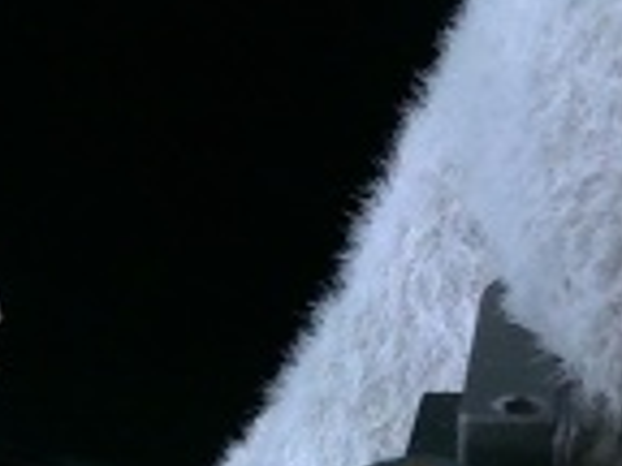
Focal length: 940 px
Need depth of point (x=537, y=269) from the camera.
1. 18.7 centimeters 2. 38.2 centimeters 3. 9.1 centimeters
3
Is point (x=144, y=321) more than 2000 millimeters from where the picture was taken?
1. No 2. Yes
1
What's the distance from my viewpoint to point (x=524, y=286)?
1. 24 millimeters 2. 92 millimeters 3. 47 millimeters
2
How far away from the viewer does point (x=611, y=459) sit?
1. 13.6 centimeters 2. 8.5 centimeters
2
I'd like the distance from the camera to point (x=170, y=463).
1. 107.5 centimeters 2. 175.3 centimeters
1
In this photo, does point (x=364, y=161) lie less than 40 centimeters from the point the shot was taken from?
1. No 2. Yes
1
